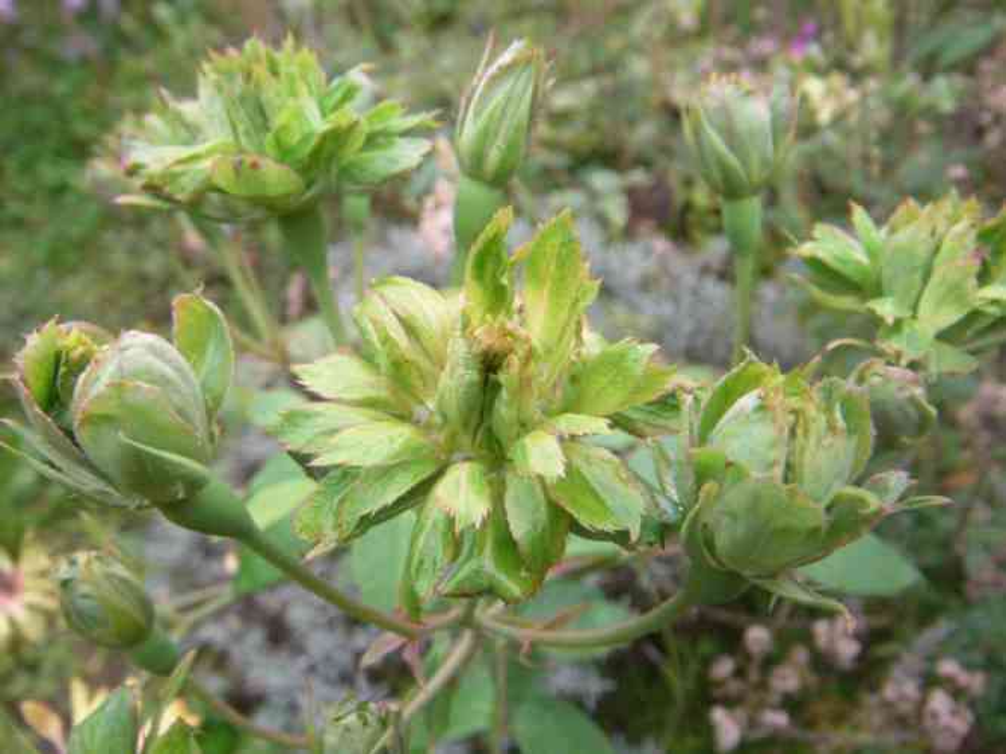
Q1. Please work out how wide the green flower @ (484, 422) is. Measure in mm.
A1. 37

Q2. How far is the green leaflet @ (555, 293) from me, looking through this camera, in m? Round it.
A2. 0.15

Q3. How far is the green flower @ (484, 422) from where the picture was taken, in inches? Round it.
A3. 6

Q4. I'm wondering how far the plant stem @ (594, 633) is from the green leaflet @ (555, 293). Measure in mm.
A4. 46

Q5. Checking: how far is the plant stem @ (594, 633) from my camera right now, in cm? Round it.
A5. 17

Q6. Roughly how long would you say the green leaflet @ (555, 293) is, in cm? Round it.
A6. 2

